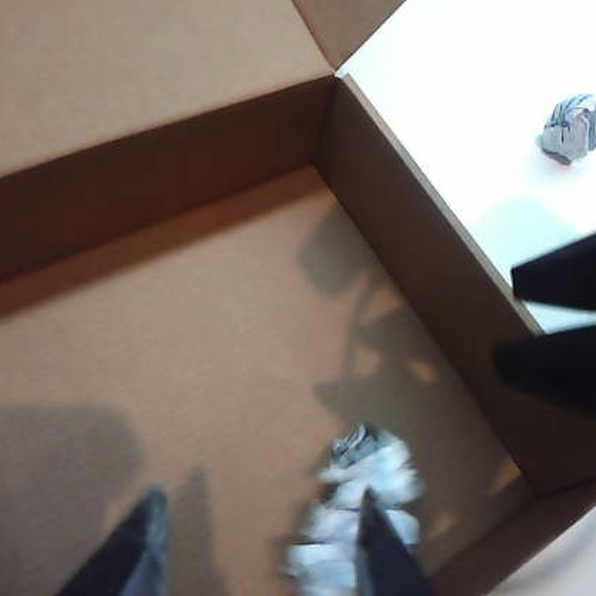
> Would the gripper have to move left or right to meet the loose ball at (572, 127)?
right
> Would the gripper have to move left or right to meet the blurred paper ball at (343, 512)?
right
> Approach-axis distance from fingertips to the loose ball at (572, 127), please. Use cm. Digits only.
27.0
> Would moving the gripper 6 cm in its pointing direction leave it still before the blurred paper ball at (343, 512)? Return a boolean.
true
